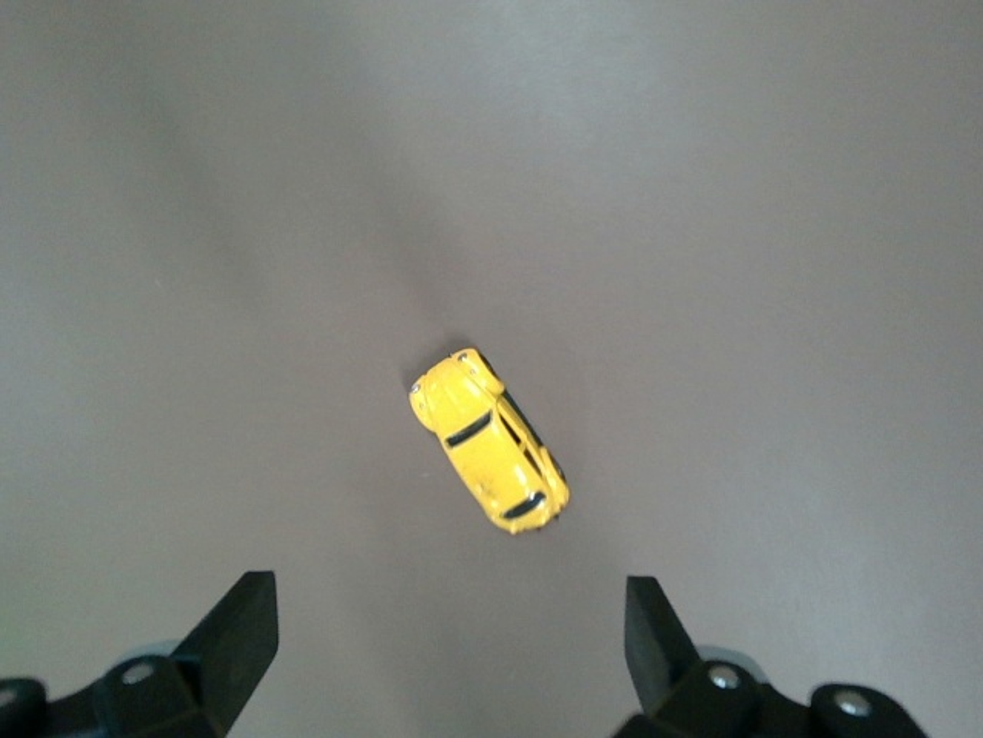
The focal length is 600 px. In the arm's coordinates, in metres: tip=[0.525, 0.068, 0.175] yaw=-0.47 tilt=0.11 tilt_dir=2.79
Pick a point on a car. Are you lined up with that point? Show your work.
Car: pixel (487, 440)
Going straight down, the gripper lands at: (500, 453)
Offset right in the image ≈ -0.007 m
Offset up in the image ≈ 0.007 m
Image right, in the arm's axes = (cos(yaw), sin(yaw)) = (cos(-0.47), sin(-0.47)) = (0.892, -0.453)
Image up, in the arm's axes = (-sin(yaw), cos(yaw)) = (0.453, 0.892)
Move = offset right · image right + offset up · image up = -0.007 · (0.892, -0.453) + 0.007 · (0.453, 0.892) = (-0.003, 0.009) m
Goal = tip + move = (0.525, 0.068) + (-0.003, 0.009) = (0.522, 0.077) m
Distance to move = √((-0.003)² + 0.009²) = 0.009 m
Lined up (within 0.02 m)? 0.009 < 0.02, so yes
